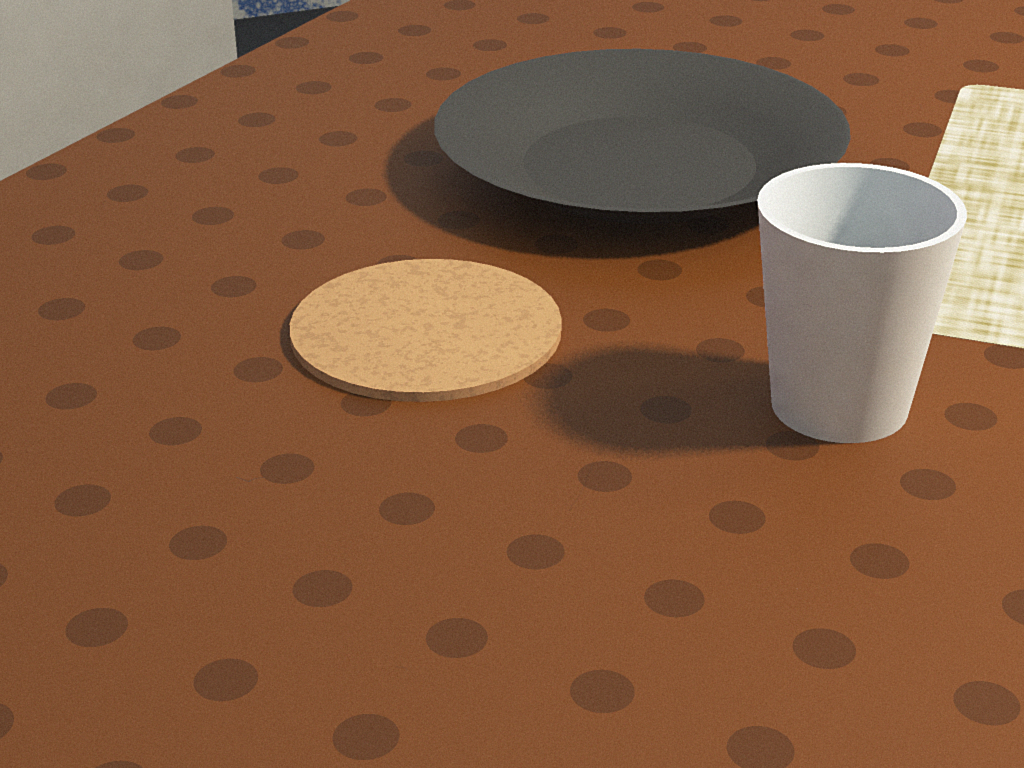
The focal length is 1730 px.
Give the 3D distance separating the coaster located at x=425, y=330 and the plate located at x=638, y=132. 208 mm
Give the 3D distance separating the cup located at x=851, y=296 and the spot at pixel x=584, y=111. 301 mm
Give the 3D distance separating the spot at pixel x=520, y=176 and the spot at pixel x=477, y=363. 159 mm
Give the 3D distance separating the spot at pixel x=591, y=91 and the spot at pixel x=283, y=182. 161 mm
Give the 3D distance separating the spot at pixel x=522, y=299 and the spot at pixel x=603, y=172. 124 mm
